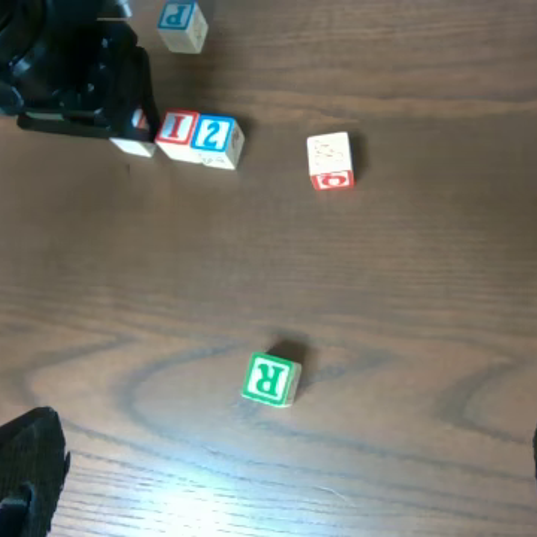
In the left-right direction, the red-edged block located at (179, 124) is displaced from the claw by 89 mm left.
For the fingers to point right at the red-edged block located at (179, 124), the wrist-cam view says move up.
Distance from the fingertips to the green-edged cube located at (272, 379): 221 mm.
